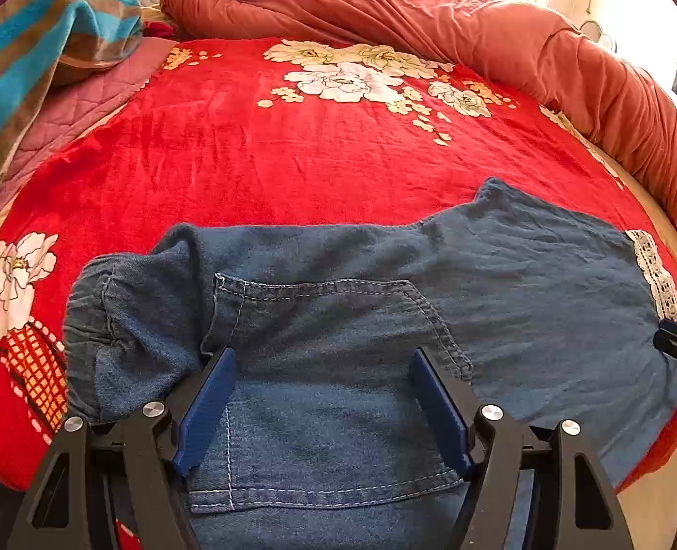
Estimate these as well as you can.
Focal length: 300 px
farther one between the point at (247, 259) and the point at (526, 432)	point at (247, 259)
shallower of the point at (220, 202) and the point at (475, 150)	point at (220, 202)
sensor-to-point at (232, 509) distance (meters)	0.07
camera-to-point at (261, 52) distance (meters)	0.40
the point at (220, 202) to the point at (247, 259) straight line (meters)	0.09
depth of the point at (489, 215) (meters)	0.18
distance the point at (232, 509) to the point at (261, 52) (meters)	0.58
